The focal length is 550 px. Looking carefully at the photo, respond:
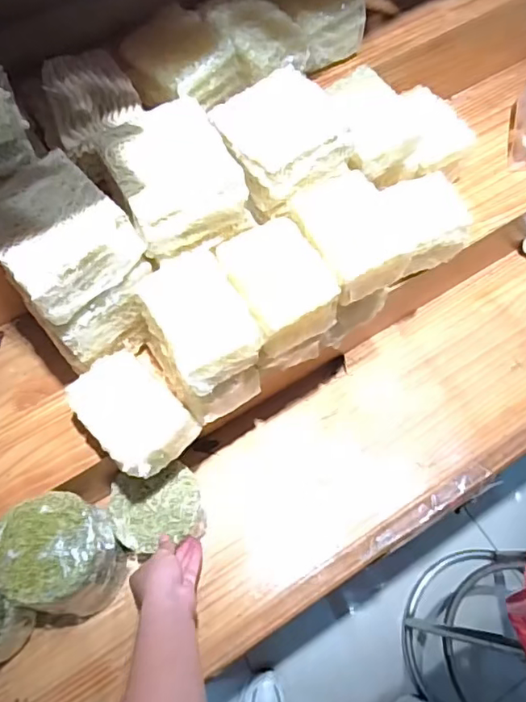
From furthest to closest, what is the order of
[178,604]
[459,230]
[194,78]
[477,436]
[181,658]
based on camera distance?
1. [477,436]
2. [459,230]
3. [194,78]
4. [178,604]
5. [181,658]

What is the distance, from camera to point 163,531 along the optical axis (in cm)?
65.5

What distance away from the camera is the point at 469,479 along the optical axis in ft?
2.236

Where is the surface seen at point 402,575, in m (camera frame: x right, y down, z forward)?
(0.329, 0.528, 1.283)

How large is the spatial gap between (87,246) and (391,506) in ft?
1.643

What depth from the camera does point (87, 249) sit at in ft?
1.617

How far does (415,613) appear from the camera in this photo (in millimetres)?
1223

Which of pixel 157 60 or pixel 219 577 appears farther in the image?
pixel 219 577

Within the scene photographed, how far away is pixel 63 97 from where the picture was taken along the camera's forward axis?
58.6cm

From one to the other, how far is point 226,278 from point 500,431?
46.4 centimetres

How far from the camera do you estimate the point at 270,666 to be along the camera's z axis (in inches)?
46.74

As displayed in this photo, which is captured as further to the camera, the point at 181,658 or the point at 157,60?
the point at 157,60

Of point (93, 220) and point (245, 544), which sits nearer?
point (93, 220)

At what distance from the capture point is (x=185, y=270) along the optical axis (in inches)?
21.89

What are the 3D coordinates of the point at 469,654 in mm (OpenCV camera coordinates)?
(472, 693, 1245)

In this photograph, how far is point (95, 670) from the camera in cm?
66.0

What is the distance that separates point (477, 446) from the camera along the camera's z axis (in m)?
0.753

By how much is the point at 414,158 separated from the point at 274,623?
1.942 ft

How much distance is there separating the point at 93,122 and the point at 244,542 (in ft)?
1.750

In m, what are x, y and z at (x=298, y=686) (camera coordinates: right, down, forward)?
(0.075, 0.721, 1.174)

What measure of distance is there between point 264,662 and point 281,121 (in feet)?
3.632

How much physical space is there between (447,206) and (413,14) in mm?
292

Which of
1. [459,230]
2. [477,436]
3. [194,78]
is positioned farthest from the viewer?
[477,436]
